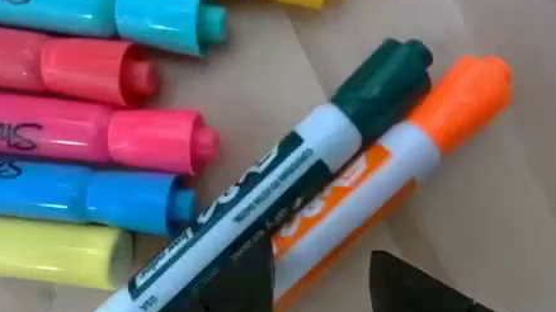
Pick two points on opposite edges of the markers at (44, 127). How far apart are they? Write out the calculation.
Real size ≈ 1.6 cm
Opposite edges: (41, 157), (47, 98)
Size in pixels = √((47 − 41)² + (157 − 98)²) = 59 px
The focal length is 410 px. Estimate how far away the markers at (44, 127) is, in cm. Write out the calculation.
Distance = focal length × real size / size in pixels = 410 × 1.6 / 59 = 11.1 cm
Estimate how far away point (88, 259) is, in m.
0.113
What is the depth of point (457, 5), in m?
0.127
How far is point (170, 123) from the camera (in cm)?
11.3
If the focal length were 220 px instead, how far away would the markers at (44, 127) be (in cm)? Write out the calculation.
Distance = focal length × real size / size in pixels = 220 × 1.6 / 59 = 6.0 cm
